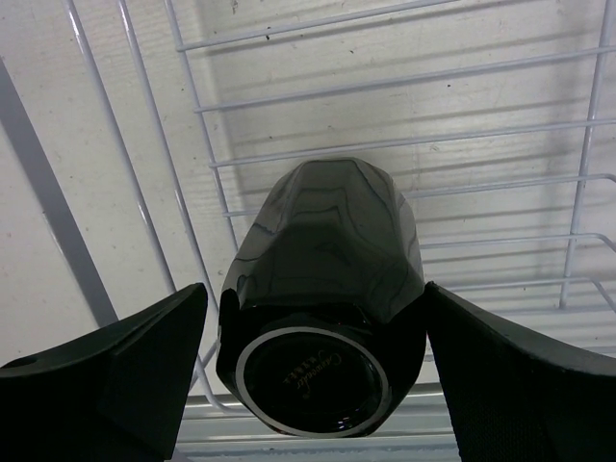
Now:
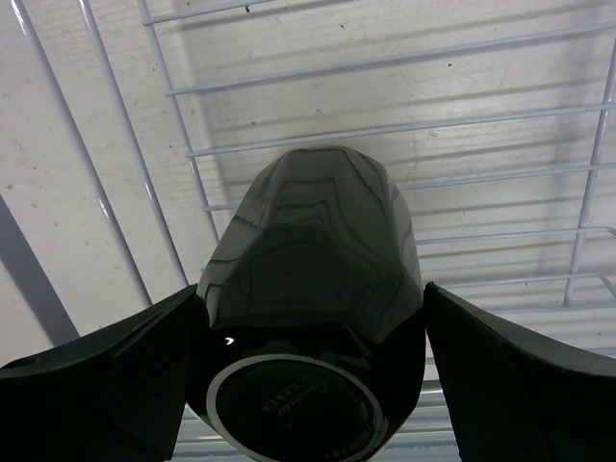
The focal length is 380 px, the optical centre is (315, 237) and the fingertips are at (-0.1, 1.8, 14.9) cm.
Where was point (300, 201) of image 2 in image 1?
[315, 207]
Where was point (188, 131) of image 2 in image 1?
[212, 144]
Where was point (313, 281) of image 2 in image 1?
[327, 270]
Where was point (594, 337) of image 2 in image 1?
[592, 341]
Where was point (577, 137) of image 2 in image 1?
[567, 150]
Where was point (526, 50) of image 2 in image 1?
[518, 73]
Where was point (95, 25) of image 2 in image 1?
[138, 50]
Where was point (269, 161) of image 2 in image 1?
[284, 171]
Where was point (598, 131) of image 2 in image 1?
[584, 145]
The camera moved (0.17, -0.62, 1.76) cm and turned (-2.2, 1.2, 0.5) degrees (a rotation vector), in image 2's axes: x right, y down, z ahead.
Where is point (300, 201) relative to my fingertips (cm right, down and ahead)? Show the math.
Match in image 1: (315, 207)
Lens distortion: small
With the camera's turn undone = (315, 207) rotated by (2.2, -1.2, -0.5) degrees = (307, 192)
Shift in y = 192 − 201 = -9 px, too small to triangulate
Depth by eye ≈ 13.7 cm
Right of the camera = (x − centre x) × depth ÷ focal length = (300 − 315) × 13.7 ÷ 380 = -0.5 cm
Down from the camera = (y − centre y) × depth ÷ focal length = (201 − 237) × 13.7 ÷ 380 = -1.3 cm
Offset = (right, down, depth) − fingertips = (-0.5, -1.3, 13.7) − (-0.1, 1.8, 14.9) = (-0.4, -3.1, -1.2) cm
Is that point where the fingertips would close? no
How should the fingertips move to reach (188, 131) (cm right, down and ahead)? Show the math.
Match in image 1: (212, 144)
Lens distortion: small, but the point shifts too little to triangulate reliably
Depth by eye ≈ 20.2 cm
Right of the camera = (x − centre x) × depth ÷ focal length = (188 − 315) × 20.2 ÷ 380 = -6.8 cm
Down from the camera = (y − centre y) × depth ÷ focal length = (131 − 237) × 20.2 ÷ 380 = -5.6 cm
Offset = (right, down, depth) − fingertips = (-6.8, -5.6, 20.2) − (-0.1, 1.8, 14.9) = (-6.7, -7.4, 5.3) cm
Is that point where the fingertips would close? no
